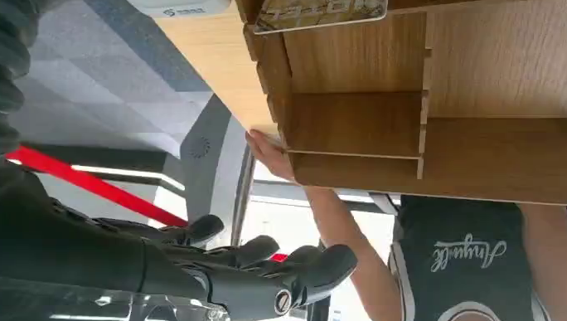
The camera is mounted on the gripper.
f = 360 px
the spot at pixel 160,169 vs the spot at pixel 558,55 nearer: The spot at pixel 558,55.
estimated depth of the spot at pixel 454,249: 91 cm.
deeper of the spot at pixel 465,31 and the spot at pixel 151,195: The spot at pixel 151,195.
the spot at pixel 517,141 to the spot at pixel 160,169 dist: 340 cm.
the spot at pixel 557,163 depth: 24 cm.
